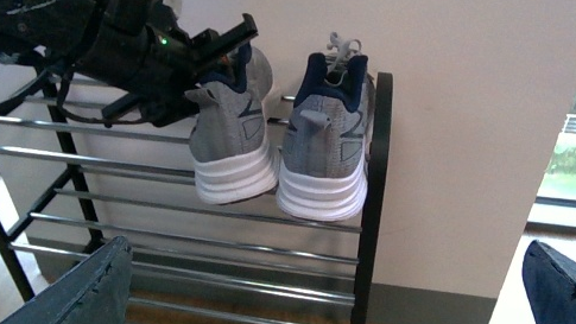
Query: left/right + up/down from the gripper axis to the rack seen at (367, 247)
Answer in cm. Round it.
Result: Right 8 centimetres / down 28 centimetres
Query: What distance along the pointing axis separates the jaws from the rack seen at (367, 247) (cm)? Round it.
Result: 31 centimetres
